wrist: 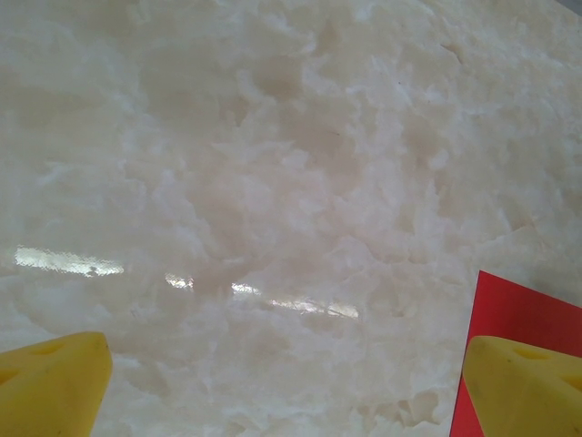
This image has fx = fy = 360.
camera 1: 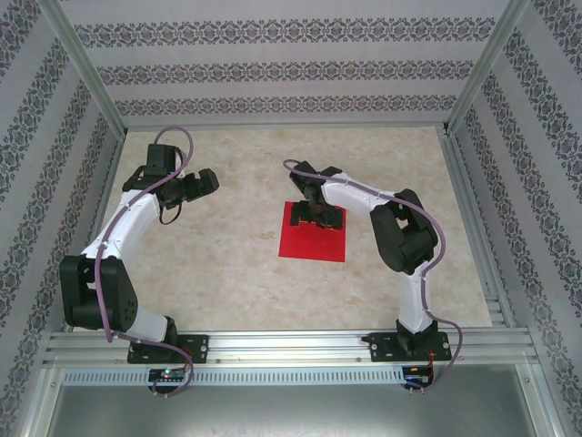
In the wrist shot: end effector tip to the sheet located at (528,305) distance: 0.335m.
